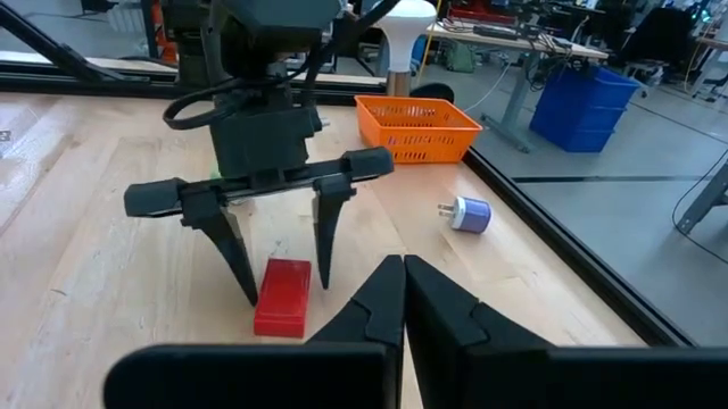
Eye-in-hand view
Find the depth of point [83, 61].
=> Approx. 50.4 cm.
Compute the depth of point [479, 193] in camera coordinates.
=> Approx. 46.2 cm.
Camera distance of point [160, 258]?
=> Approx. 29.4 cm.
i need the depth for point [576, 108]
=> Approx. 271.8 cm.
